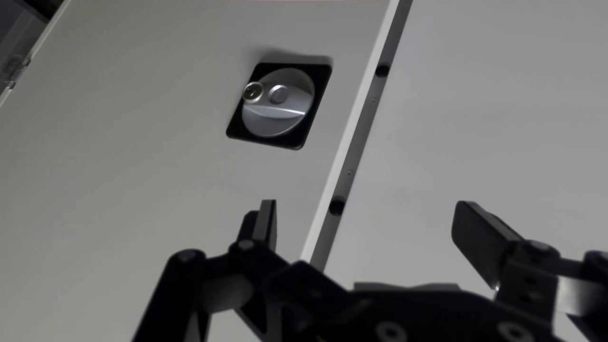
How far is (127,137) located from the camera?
392mm

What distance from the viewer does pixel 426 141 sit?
0.27 meters

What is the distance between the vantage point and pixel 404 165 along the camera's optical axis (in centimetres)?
26.8

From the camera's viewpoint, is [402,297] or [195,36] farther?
[195,36]

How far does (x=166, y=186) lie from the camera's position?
34.4cm

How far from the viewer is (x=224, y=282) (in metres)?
0.11

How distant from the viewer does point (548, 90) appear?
0.842ft

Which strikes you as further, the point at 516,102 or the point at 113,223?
the point at 113,223

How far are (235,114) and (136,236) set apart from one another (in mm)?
162

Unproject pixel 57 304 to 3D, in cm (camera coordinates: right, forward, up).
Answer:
(-25.0, 33.7, -13.8)

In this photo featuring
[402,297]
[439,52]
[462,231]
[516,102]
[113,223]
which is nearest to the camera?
[402,297]

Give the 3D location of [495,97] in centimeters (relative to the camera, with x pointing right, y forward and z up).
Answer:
(16.2, 26.8, 6.0)

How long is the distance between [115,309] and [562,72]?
0.44 m

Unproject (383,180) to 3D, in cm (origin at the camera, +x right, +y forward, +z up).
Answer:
(6.9, 26.9, -0.8)

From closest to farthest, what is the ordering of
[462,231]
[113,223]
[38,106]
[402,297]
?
[402,297]
[462,231]
[113,223]
[38,106]

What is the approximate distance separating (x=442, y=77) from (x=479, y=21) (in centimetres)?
6.7

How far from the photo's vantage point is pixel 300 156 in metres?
0.30

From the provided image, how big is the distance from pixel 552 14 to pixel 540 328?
0.31 metres

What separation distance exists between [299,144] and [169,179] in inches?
5.85

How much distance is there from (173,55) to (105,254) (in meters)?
0.25

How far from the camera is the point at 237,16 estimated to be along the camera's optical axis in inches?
16.04

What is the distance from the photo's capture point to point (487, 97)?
27.0 centimetres

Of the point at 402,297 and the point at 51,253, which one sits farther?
the point at 51,253
